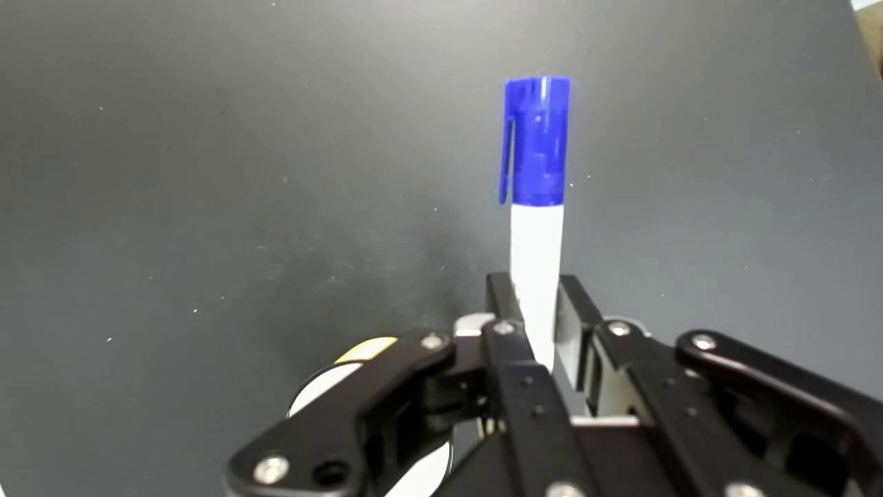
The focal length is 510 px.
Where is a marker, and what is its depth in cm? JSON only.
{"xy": [538, 95], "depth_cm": 14.3}
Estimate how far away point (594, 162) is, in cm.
34.7
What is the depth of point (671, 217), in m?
0.346
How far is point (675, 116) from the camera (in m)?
0.343
